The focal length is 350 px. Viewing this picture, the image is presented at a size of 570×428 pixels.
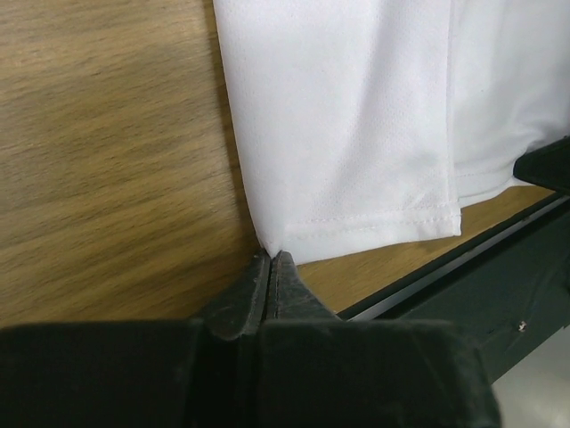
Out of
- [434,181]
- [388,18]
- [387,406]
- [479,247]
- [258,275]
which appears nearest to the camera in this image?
[387,406]

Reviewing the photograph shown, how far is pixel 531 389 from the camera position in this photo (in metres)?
0.320

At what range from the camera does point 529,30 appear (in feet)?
0.580

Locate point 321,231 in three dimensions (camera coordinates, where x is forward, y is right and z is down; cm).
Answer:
(15.2, 1.5, 0.5)

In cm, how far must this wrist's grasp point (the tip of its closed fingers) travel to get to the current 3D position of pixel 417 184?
7.5

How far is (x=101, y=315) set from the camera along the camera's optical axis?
12.6 cm

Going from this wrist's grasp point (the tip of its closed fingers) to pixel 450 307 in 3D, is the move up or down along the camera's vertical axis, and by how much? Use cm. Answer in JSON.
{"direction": "down", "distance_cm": 4.0}

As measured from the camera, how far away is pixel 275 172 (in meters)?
0.136

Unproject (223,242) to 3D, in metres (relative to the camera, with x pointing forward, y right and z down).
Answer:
(0.140, -0.026, 0.010)

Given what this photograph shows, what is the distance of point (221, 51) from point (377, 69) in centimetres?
6.2

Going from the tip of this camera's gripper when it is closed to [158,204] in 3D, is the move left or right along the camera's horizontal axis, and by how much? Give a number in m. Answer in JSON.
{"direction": "left", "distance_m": 0.040}

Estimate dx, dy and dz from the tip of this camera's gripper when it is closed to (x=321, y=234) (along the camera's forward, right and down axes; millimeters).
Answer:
(3, 20, -9)

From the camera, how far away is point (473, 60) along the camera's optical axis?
164 millimetres

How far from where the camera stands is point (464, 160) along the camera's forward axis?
0.597 ft

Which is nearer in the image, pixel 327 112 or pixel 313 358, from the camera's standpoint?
pixel 313 358

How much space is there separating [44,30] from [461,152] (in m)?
0.179

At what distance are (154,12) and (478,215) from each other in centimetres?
20.1

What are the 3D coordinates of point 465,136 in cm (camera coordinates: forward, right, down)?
(17.7, 9.1, -4.2)

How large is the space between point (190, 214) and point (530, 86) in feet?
0.629

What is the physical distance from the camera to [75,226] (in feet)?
0.371

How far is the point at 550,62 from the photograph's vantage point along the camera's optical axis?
19.0cm

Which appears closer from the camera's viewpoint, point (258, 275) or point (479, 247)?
point (258, 275)

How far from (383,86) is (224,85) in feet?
0.211

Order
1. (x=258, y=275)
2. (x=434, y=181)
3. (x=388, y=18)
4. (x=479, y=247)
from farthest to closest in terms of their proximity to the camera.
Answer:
1. (x=479, y=247)
2. (x=434, y=181)
3. (x=388, y=18)
4. (x=258, y=275)

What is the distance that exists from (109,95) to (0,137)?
32 mm

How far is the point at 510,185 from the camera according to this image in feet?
0.696

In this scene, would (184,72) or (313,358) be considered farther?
(184,72)
